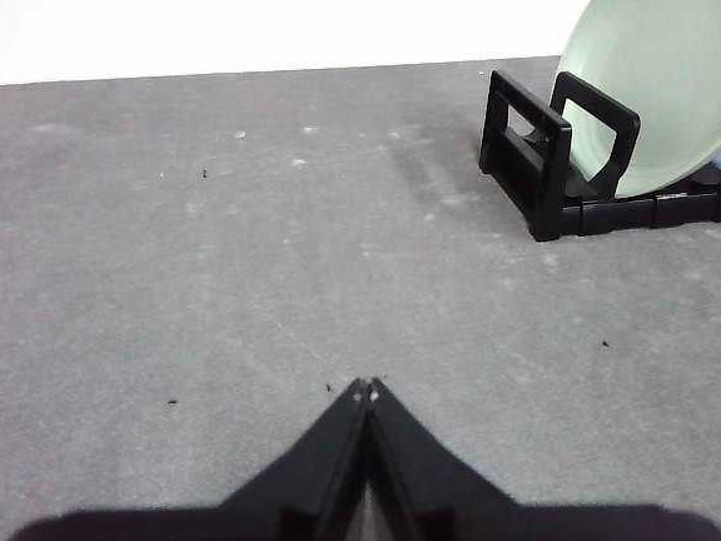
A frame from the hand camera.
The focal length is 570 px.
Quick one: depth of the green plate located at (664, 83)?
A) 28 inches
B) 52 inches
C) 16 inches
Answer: C) 16 inches
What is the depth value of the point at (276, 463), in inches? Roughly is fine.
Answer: 4 inches
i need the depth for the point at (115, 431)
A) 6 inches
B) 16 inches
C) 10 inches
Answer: C) 10 inches
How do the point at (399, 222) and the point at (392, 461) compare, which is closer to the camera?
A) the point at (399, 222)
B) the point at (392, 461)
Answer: B) the point at (392, 461)
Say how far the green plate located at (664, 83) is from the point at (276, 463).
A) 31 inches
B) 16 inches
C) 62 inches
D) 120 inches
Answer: B) 16 inches
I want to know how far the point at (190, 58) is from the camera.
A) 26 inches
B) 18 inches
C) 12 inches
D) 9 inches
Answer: A) 26 inches
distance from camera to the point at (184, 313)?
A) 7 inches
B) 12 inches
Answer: B) 12 inches
